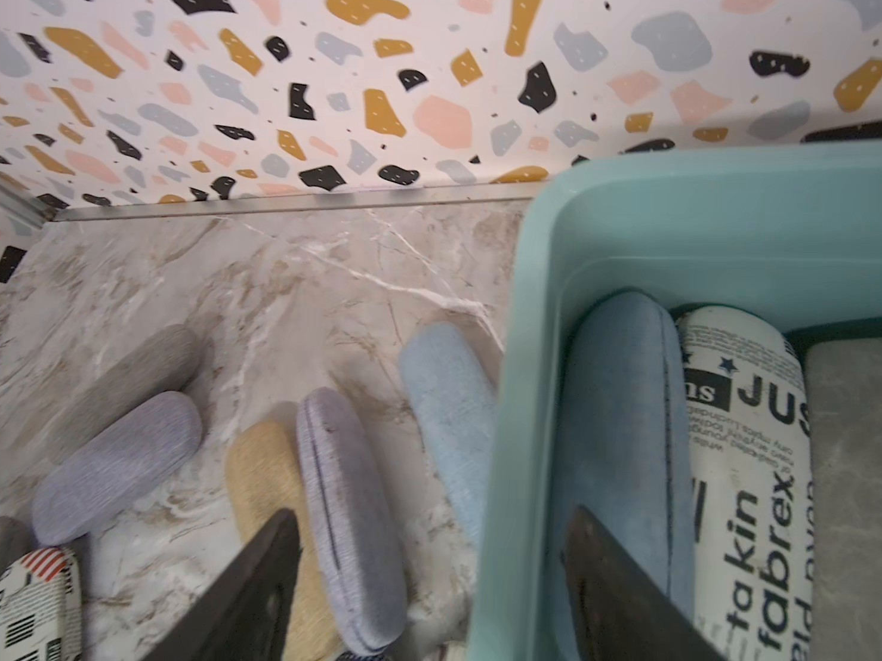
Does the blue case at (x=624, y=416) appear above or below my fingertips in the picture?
The blue case at (x=624, y=416) appears above the fingertips in the picture.
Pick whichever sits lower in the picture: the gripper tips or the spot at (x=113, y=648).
The spot at (x=113, y=648) is lower in the picture.
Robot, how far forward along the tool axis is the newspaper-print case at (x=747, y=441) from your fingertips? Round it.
0.07 metres.
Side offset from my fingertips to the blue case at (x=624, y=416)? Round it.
Probably 0.08 metres right.
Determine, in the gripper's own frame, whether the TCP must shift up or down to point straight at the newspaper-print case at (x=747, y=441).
The gripper should go down.
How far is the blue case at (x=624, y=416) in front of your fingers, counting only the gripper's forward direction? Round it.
About 0.07 metres along the axis.
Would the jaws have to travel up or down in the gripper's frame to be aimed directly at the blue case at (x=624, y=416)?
Shift down.
